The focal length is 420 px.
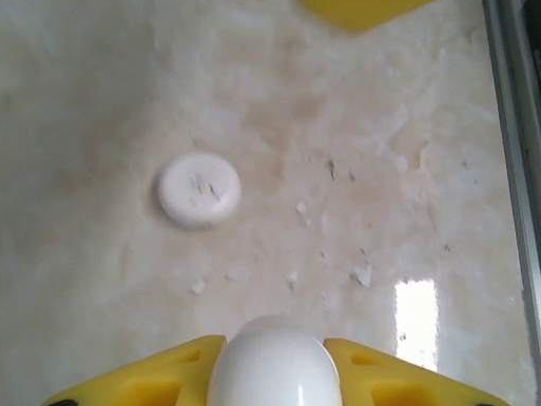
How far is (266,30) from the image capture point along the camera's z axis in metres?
0.350

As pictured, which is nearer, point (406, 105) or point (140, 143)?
point (140, 143)

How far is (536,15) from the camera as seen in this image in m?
0.386

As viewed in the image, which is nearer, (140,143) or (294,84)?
(140,143)

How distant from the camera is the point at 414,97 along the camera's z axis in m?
0.328

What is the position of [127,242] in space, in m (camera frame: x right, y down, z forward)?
(-0.085, 0.023, 0.245)

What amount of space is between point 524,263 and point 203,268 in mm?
205

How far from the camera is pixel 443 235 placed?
0.268m

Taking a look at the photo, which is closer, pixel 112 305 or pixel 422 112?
pixel 112 305

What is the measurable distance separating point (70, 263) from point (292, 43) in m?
0.239

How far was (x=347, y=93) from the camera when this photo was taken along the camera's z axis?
1.059 feet

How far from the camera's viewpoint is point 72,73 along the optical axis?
306 mm

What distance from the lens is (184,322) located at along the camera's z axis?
22.6 centimetres

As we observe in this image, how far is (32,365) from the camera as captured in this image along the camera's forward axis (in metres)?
0.208

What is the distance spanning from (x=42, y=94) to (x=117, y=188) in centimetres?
9.9

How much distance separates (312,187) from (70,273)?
0.512 ft

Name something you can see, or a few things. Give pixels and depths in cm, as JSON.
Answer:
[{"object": "charging case", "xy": [273, 394], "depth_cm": 5.6}]

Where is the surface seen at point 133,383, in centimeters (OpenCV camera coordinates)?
(-2.3, 3.0, 6.8)
